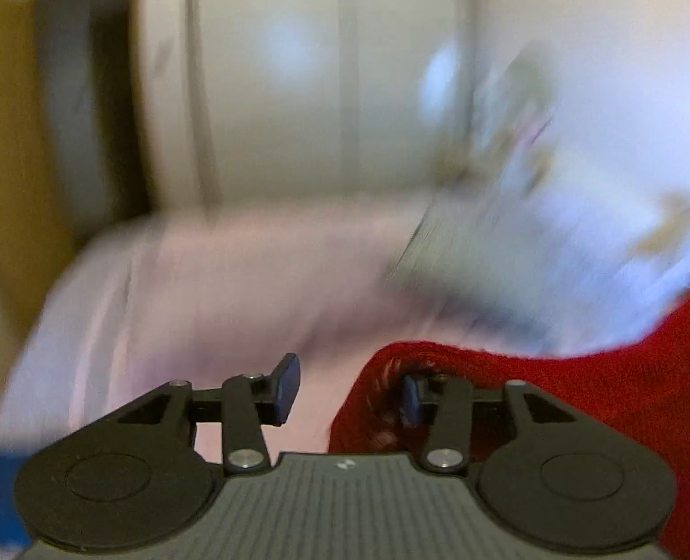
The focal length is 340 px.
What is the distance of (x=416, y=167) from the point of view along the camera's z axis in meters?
2.102

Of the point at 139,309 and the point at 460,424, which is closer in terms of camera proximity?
the point at 460,424

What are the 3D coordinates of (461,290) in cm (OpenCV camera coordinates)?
(23.9, 2.2, 68.0)

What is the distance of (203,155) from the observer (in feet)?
5.621

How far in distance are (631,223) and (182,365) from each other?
1.459m

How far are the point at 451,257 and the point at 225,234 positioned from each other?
2.141ft

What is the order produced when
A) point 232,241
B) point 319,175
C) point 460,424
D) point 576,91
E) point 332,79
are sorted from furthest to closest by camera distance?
point 319,175, point 332,79, point 576,91, point 232,241, point 460,424

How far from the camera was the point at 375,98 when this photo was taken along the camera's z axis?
1800 mm

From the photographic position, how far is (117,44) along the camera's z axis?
1.601 meters

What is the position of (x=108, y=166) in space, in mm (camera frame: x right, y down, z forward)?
(-1874, -897, 2129)

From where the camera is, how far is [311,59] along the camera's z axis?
158.2 centimetres

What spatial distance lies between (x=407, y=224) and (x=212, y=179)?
1.366 meters

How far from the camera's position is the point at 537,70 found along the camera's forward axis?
1.378 meters

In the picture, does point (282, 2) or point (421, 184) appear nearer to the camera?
point (282, 2)

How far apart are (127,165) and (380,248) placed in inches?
95.22

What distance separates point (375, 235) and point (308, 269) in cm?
20.6

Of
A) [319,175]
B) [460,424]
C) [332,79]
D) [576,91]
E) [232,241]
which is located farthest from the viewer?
[319,175]

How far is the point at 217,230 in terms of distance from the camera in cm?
99.9

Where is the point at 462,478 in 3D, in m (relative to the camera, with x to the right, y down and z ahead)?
(0.023, 0.038, 0.055)

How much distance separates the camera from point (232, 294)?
2.154 ft

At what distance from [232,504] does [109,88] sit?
287.5 centimetres

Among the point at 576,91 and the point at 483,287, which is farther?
the point at 576,91

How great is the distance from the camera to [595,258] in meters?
0.823
